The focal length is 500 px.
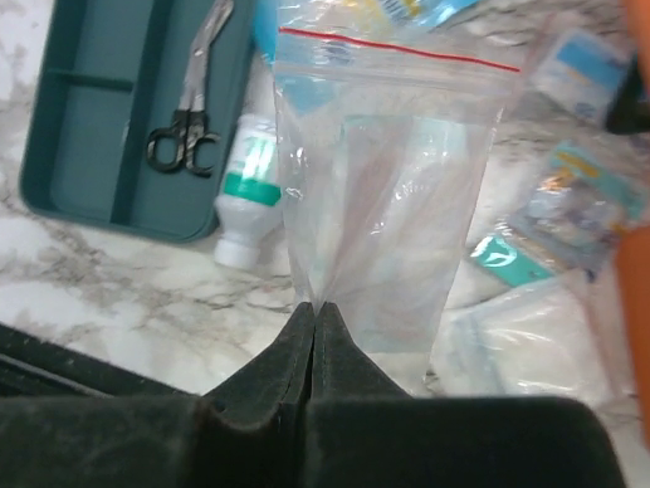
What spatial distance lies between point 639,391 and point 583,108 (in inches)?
7.07

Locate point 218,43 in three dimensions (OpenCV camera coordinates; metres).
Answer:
(-0.079, -0.149, 0.370)

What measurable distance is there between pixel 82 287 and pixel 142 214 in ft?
0.249

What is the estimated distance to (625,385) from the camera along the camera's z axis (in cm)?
30.3

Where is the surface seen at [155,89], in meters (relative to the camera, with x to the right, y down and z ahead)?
(-0.128, -0.116, 0.377)

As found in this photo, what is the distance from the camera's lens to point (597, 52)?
0.311 m

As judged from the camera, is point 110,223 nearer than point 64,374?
Yes

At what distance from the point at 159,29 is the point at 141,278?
18.7 cm

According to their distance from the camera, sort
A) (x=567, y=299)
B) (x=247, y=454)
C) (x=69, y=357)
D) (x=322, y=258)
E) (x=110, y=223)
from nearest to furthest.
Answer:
1. (x=247, y=454)
2. (x=322, y=258)
3. (x=567, y=299)
4. (x=110, y=223)
5. (x=69, y=357)

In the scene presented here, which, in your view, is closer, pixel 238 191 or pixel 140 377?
pixel 238 191

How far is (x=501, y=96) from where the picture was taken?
0.324 meters

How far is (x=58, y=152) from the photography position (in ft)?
1.287

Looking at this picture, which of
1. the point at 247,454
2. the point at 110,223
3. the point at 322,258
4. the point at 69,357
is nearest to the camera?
the point at 247,454

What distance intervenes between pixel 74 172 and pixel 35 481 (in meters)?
0.405

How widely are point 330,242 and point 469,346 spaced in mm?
213

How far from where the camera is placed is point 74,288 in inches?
15.18

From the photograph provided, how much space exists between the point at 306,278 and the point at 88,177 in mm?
305

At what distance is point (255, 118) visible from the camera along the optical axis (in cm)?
31.9

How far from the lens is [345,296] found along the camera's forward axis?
0.486 feet

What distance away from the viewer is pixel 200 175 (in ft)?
1.195

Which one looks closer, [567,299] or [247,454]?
[247,454]

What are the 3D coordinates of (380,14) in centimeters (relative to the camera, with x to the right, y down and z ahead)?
(3.7, -15.5, 33.3)

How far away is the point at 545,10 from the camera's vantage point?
1.068ft
